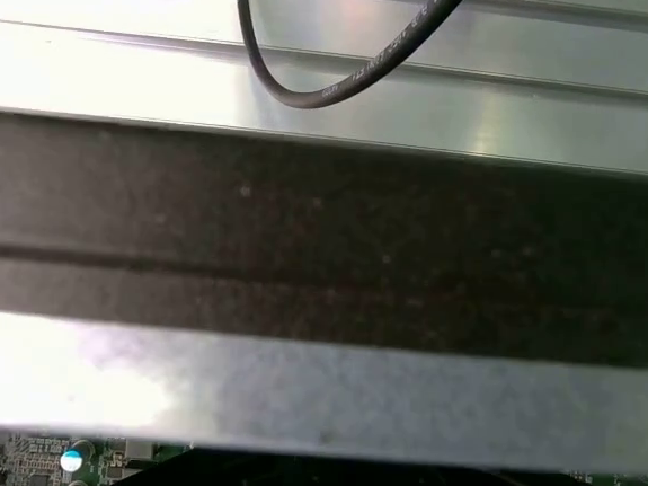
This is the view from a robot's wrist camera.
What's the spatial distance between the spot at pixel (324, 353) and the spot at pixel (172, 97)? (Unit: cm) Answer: ~22 cm
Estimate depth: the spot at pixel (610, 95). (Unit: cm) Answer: Roughly 23 cm from the viewpoint.
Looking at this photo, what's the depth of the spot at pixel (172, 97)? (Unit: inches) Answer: I'd estimate 8 in.
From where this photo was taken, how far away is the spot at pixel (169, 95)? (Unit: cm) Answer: Its depth is about 21 cm.
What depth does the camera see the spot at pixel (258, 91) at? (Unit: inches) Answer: Roughly 9 in.
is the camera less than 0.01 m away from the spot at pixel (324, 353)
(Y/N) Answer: N.
